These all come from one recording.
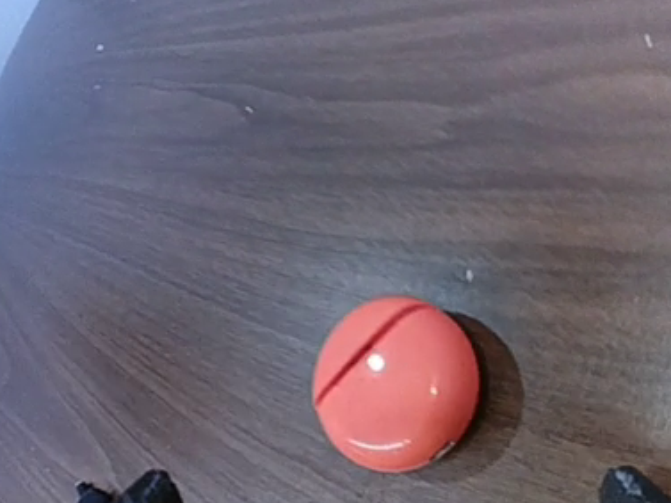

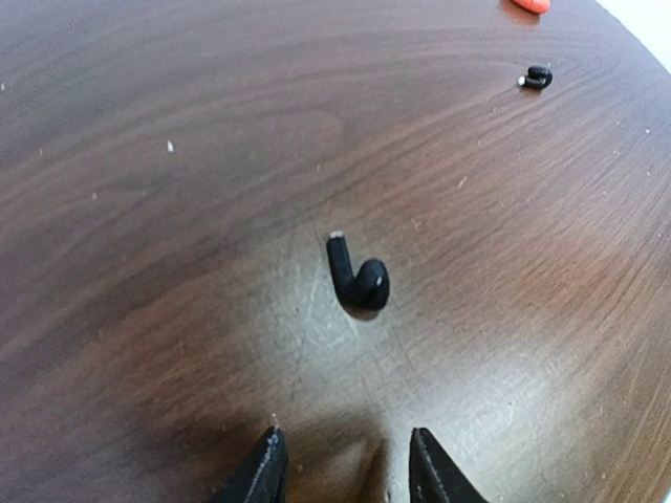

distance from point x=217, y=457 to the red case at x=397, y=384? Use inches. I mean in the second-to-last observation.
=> 3.9
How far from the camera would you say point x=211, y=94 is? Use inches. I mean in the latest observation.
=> 5.8
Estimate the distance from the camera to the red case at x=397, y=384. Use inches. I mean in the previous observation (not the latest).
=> 6.2
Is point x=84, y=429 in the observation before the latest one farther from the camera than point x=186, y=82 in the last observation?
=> yes
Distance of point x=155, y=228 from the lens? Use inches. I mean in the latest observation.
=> 4.7
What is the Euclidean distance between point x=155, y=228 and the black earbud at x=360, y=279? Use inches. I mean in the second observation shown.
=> 3.1
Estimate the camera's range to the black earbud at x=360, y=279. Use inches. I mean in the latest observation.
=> 4.7
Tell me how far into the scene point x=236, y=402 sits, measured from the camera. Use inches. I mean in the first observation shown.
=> 8.7
